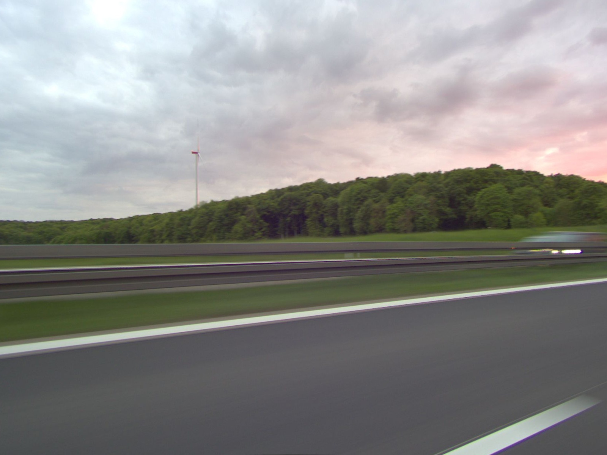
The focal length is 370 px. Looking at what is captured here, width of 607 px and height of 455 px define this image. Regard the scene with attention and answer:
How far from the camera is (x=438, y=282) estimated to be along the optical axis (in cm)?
1016

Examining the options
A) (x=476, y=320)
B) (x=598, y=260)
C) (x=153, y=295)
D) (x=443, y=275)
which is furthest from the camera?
(x=598, y=260)

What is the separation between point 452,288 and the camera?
9.38 m

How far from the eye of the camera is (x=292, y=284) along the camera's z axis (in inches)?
337

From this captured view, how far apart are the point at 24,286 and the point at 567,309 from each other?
9.31 meters

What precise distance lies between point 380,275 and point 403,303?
1.82 m

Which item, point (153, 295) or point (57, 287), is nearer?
point (57, 287)

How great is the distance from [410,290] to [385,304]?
168 centimetres

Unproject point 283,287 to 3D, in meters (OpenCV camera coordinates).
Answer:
(-0.48, 1.35, 8.76)

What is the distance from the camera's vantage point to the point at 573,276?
12287mm

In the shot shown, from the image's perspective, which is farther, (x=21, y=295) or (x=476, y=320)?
(x=476, y=320)

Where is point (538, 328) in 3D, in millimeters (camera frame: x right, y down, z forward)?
(3640, 1508, 5871)

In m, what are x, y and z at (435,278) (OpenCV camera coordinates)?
(3.60, 1.35, 10.27)

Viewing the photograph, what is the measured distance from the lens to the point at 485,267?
37.6ft

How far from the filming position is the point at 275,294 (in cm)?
761

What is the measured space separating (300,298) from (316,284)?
4.33ft

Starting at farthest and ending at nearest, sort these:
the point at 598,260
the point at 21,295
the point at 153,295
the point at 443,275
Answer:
the point at 598,260 > the point at 443,275 > the point at 153,295 > the point at 21,295

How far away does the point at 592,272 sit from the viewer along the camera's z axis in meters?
13.1

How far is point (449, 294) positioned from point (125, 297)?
693 cm

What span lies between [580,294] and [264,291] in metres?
7.66

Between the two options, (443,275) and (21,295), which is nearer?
(21,295)

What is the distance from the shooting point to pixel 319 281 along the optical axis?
926cm

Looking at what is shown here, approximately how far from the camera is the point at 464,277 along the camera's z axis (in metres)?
10.5
